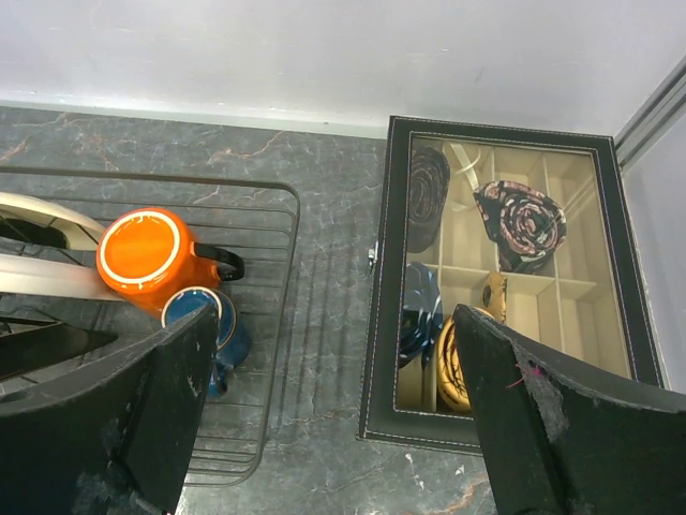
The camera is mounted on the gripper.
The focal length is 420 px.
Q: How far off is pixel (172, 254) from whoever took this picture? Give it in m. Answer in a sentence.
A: From the lens, pixel (172, 254) is about 0.358 meters away.
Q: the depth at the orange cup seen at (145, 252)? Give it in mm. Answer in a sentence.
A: In camera coordinates, the orange cup seen at (145, 252) has a depth of 362 millimeters.
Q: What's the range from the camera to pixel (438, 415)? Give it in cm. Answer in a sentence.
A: Pixel (438, 415) appears at a camera distance of 33.2 centimeters.
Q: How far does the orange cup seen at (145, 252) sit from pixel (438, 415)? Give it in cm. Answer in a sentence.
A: The actual distance between pixel (438, 415) and the orange cup seen at (145, 252) is close to 28.1 centimeters.
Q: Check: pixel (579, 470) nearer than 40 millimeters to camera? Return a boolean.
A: false
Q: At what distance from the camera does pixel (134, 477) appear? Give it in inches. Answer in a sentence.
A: Pixel (134, 477) is at a depth of 3.5 inches.
